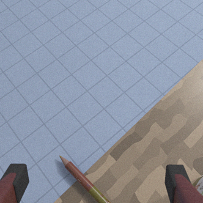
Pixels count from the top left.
What lateral offset separates the pen at [84, 181] from the gripper's fingertips? [metres]
0.015 m left

